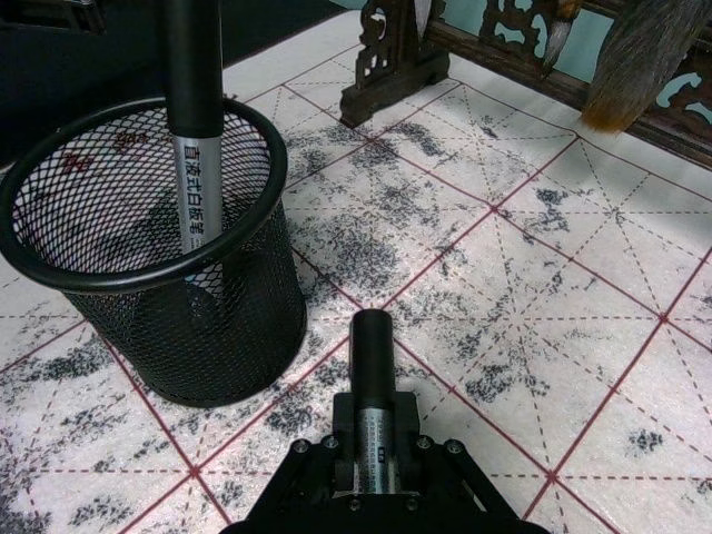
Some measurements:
I want to know how far the point at (467, 391) is from the camera. Report lengths in cm. Answer: About 19.0cm.
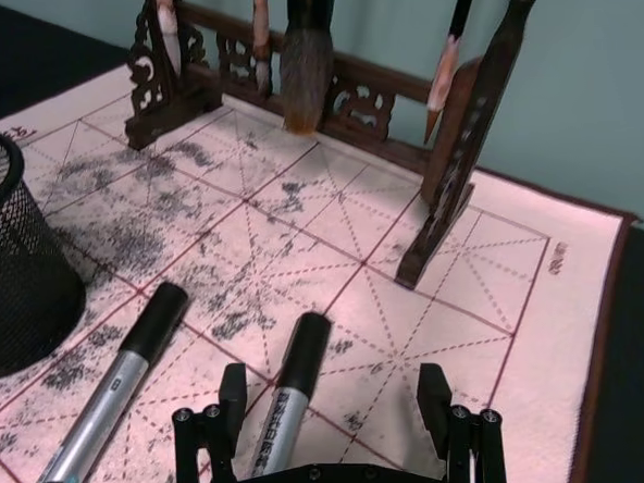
I want to know how far the brush rack located at (447, 186) is from the camera. Report lengths in cm. Answer: About 23.5cm.
